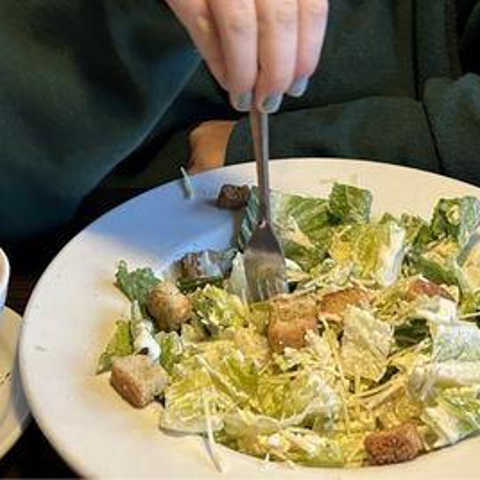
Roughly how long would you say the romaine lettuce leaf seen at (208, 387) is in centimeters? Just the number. 5.1
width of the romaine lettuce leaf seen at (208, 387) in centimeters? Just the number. 3.3
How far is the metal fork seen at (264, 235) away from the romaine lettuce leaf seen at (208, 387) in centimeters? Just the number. 12.0
